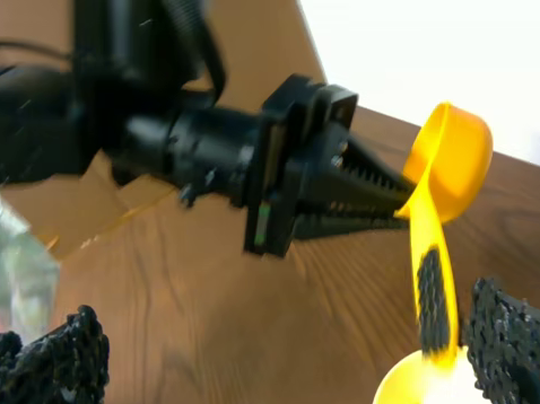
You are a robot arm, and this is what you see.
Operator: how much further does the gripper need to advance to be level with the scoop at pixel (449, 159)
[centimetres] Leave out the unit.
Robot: 8.9
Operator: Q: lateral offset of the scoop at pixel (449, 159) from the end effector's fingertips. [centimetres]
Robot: 8.0 to the right
